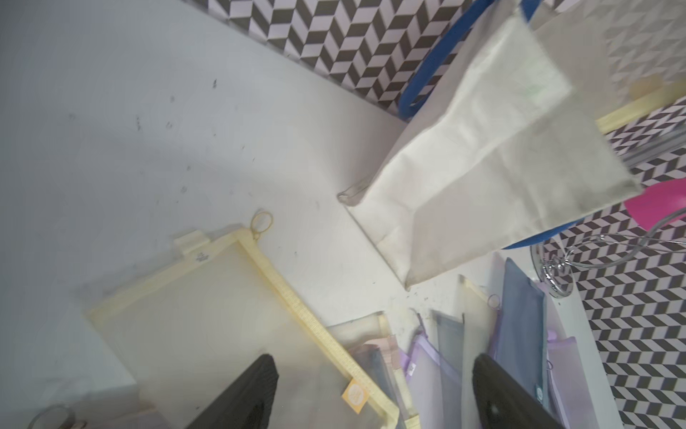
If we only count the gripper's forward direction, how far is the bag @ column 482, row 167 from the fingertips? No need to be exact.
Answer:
Still 6 inches.
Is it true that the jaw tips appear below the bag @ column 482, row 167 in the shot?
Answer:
Yes.
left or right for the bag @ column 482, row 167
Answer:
It's right for the bag @ column 482, row 167.
